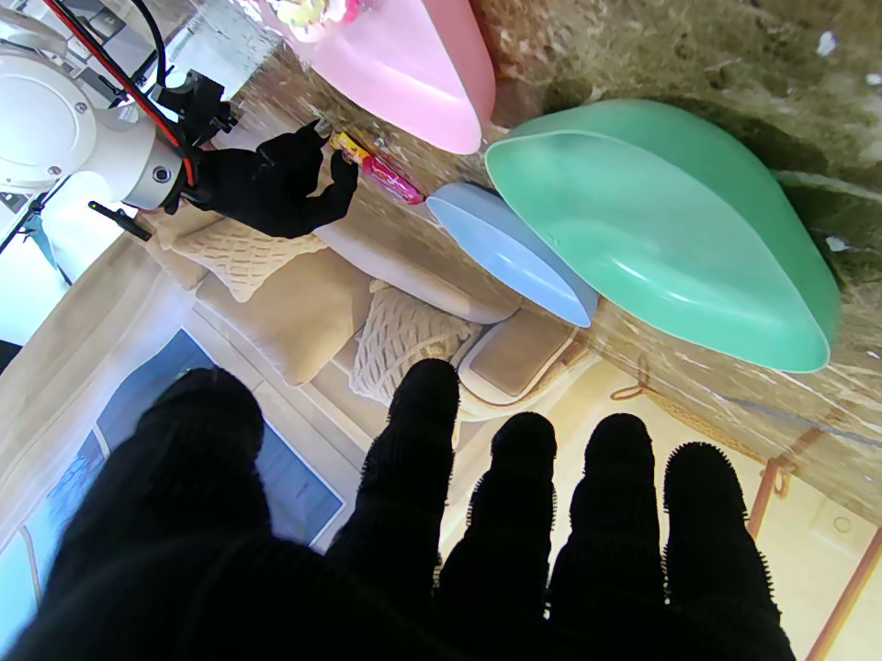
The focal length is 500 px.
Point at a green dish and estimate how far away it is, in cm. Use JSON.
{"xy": [656, 205], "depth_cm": 19.1}
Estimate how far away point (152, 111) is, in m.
0.365
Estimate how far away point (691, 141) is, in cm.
12.7
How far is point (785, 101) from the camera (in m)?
0.118
